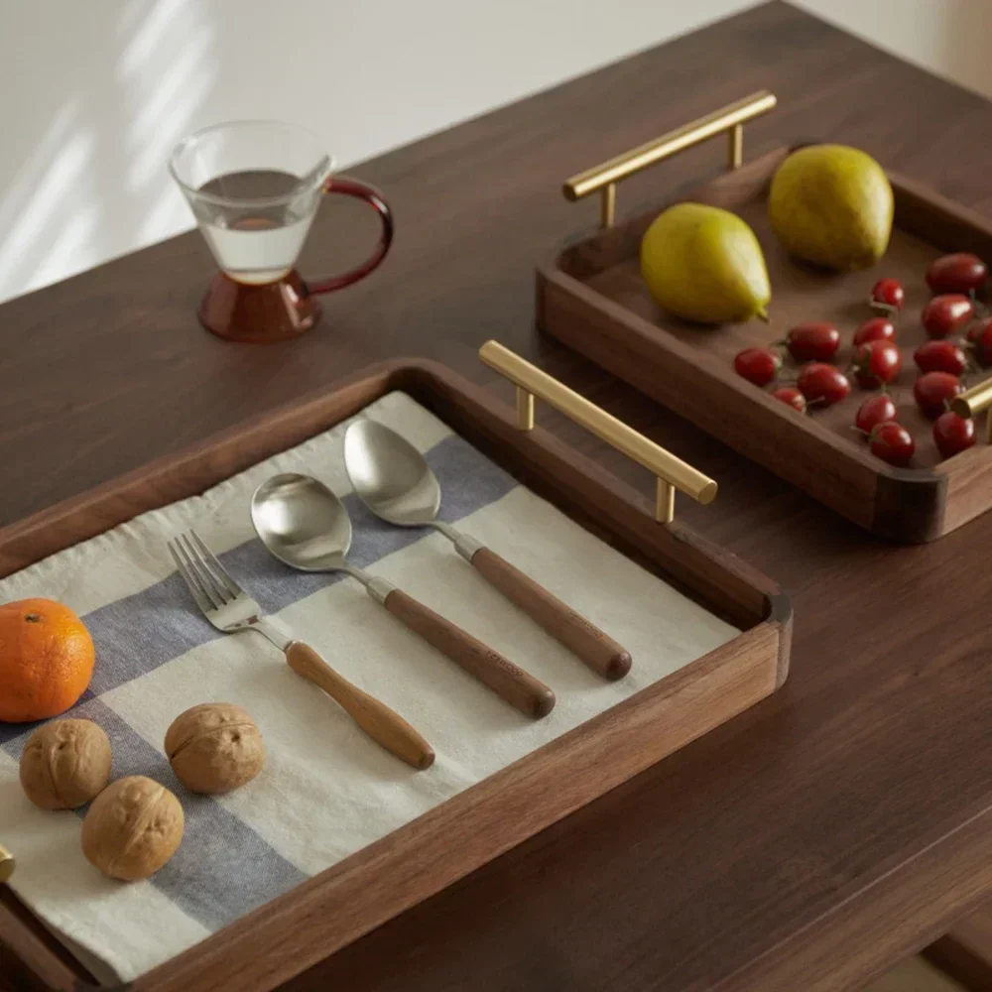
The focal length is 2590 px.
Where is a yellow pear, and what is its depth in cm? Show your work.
Pixel: (704, 265)
Edge pixels: (651, 225), (766, 314)
Apparent span = √((766 − 651)² + (314 − 225)²) = 145 px
Real span ≈ 7.3 cm
Depth = focal length × real span / apparent span = 2590 × 7.3 / 145 = 130.4 cm
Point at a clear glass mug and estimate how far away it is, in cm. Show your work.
Pixel: (264, 224)
Edge pixels: (248, 121), (282, 339)
Apparent span = √((282 − 248)² + (339 − 121)²) = 221 px
Real span ≈ 11.4 cm
Depth = focal length × real span / apparent span = 2590 × 11.4 / 221 = 133.6 cm
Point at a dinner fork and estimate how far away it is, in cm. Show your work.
Pixel: (296, 652)
Edge pixels: (167, 545), (431, 765)
Apparent span = √((431 − 167)² + (765 − 545)²) = 344 px
Real span ≈ 14.8 cm
Depth = focal length × real span / apparent span = 2590 × 14.8 / 344 = 111.4 cm
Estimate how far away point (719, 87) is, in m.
1.563
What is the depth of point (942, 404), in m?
1.237
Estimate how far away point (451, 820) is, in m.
1.007
